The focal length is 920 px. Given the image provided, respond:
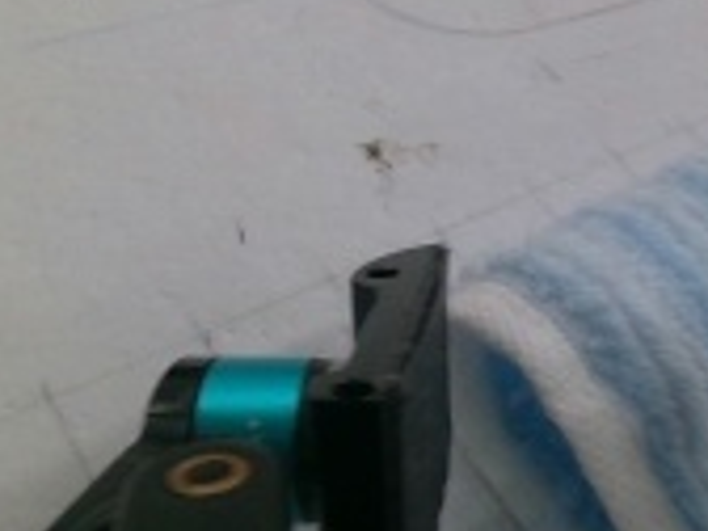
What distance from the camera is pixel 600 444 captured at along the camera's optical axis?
0.335 ft

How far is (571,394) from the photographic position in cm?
10.7

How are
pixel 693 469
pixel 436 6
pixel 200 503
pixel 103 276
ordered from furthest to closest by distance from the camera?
pixel 436 6, pixel 103 276, pixel 693 469, pixel 200 503

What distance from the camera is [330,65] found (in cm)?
16.0

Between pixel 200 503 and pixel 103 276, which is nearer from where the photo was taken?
pixel 200 503

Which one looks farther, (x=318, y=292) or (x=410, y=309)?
(x=318, y=292)

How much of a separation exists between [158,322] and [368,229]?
0.111 feet

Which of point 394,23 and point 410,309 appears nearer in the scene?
point 410,309

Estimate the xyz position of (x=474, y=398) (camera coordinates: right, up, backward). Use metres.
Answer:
(0.015, -0.016, -0.111)

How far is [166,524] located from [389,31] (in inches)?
4.73

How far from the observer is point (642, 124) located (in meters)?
0.17

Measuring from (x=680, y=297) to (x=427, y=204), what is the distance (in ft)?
0.14

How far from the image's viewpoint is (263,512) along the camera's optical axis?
66 mm

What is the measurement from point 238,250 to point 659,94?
8.9 cm

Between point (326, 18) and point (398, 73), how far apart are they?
17mm

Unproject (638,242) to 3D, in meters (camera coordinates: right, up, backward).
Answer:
(0.044, 0.004, -0.138)

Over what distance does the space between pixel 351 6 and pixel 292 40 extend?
15 millimetres

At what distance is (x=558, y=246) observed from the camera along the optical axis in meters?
0.13

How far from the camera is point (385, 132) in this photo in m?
0.15

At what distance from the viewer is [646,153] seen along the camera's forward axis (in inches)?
6.32

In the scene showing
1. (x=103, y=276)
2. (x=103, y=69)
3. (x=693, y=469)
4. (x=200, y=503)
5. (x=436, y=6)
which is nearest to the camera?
(x=200, y=503)

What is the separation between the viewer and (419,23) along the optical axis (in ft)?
0.56

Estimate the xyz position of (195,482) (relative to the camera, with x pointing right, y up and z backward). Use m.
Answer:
(-0.012, -0.016, -0.072)
